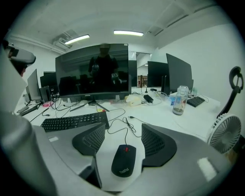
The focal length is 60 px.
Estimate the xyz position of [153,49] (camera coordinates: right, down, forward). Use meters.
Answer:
(1.635, -2.535, 2.390)

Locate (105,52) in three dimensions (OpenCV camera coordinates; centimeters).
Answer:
(-11.2, -28.4, 31.7)

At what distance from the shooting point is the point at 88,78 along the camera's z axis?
356 mm

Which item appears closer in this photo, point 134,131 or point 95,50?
point 134,131

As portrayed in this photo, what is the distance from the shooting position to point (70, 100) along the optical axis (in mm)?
500

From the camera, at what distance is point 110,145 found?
0.521 feet

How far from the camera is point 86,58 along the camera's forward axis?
1.024 feet

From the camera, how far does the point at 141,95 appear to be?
655mm

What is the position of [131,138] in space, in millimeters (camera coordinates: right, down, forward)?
(34, 162, 190)

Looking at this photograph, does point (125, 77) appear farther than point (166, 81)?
No

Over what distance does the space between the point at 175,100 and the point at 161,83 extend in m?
0.58

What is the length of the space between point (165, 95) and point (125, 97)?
516 mm

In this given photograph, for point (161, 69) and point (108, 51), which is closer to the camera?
point (108, 51)

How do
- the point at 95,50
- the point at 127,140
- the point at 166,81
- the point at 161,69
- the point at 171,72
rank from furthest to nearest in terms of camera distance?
1. the point at 161,69
2. the point at 166,81
3. the point at 171,72
4. the point at 95,50
5. the point at 127,140

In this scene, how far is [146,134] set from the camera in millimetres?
75

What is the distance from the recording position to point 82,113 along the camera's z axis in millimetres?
332

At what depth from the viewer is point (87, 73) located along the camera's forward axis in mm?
344

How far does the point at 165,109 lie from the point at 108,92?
43.7 cm

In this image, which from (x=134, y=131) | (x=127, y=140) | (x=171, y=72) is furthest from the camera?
(x=171, y=72)

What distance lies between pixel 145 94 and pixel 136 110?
1.131ft

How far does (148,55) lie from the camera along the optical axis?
2.58 m

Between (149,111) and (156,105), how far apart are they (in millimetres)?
128

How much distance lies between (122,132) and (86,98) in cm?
46.7
